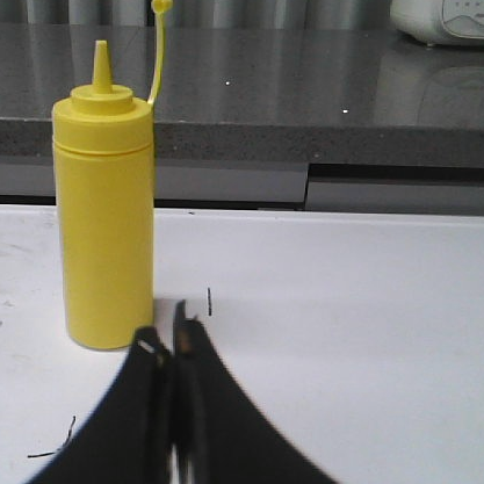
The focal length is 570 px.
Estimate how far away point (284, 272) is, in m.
0.491
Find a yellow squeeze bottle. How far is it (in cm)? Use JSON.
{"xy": [102, 226], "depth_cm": 34.9}
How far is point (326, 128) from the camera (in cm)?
55.3
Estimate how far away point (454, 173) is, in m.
0.584
